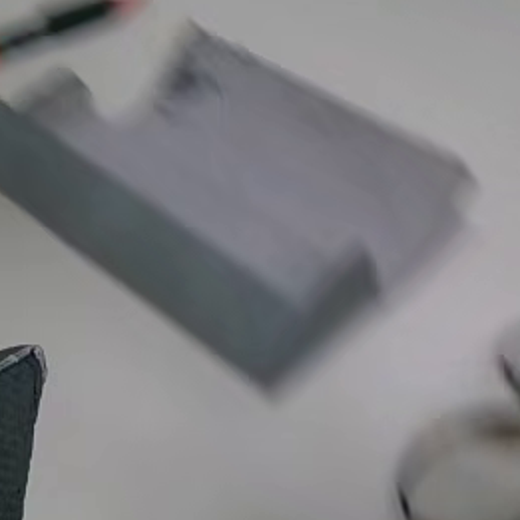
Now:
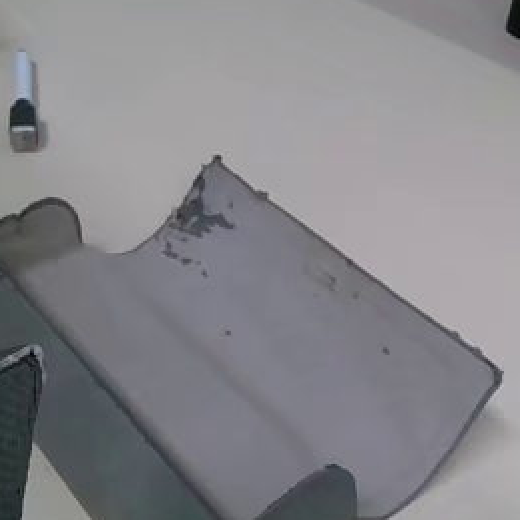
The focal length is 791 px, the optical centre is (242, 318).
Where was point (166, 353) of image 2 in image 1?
[186, 193]
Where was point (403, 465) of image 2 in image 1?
[396, 254]
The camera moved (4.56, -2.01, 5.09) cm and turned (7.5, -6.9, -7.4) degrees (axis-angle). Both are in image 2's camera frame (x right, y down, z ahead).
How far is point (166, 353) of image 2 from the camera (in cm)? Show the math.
Match in image 1: (186, 193)
Lens distortion: small
With the camera's turn undone = (186, 193) rotated by (-7.5, 6.9, 7.4) degrees = (291, 297)
Parallax in x = 291 - 166 = 125 px
Pixels from centre = 291 - 242 = 49 px
Depth = (focal length * move right - pixels from centre * move ahead) / parallax = (791 * 4.56 - 49 * 5.09) / 125 = (3606.96 - 249.41) / 125 = 3357.55 / 125 = 26.9 cm
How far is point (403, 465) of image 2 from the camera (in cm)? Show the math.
Match in image 1: (396, 254)
Lens distortion: small
With the camera's turn undone = (396, 254) rotated by (-7.5, 6.9, 7.4) degrees = (498, 384)
Parallax in x = 498 - 403 = 95 px
Pixels from centre = 498 - 242 = 256 px
Depth = (focal length * move right - pixels from centre * move ahead) / parallax = (791 * 4.56 - 256 * 5.09) / 95 = (3606.96 - 1303.04) / 95 = 2303.92 / 95 = 24.3 cm
